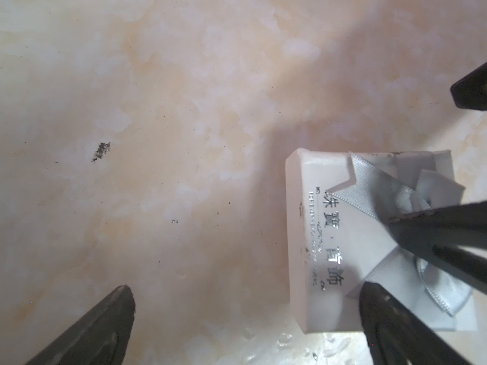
The side offset from the fingertips to the white lift-off lid box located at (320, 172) works out to 35 mm to the right.
Aligning the fingers with the white lift-off lid box, as seen in the wrist camera, takes a vertical move of 36 mm up.
From the lens, the white lift-off lid box is about 108 mm away.
